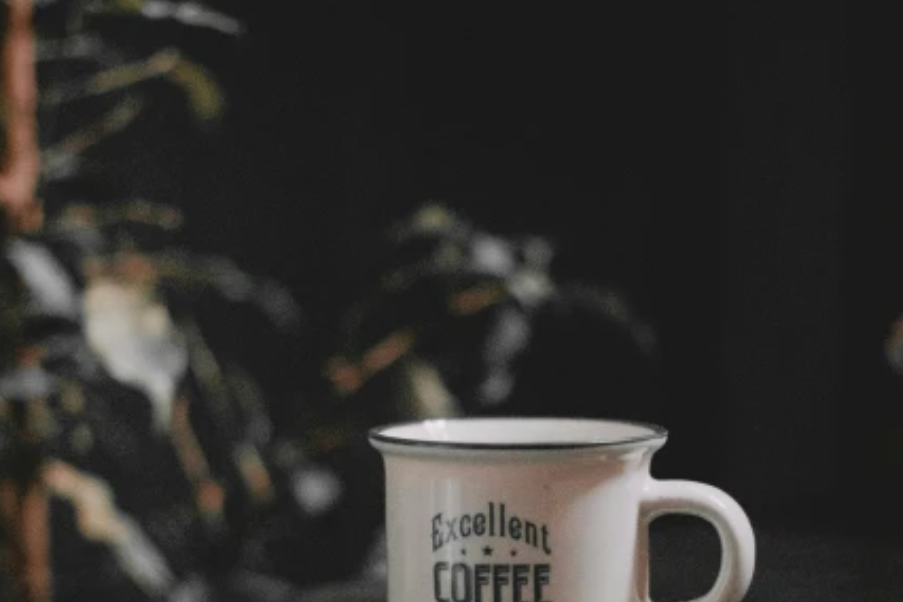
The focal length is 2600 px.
How much distance separates the camera from point (579, 488), in mm? No need to be exact. Digits only.
Answer:
560
How far from the camera would you say the coffee mug at (535, 556) is, in mm? No need to be exact. Digits only.
Answer:
557
The mug handle is how far from the camera, in mm? No need to be exact. Digits only.
Answer:
576
what is distance of the mug rim to the camera
In mm, please. No need to be exact. Digits only.
Answer:
560
Let me know the depth of point (535, 482). In mm, please. No need to be exact. Digits only.
Answer:
557
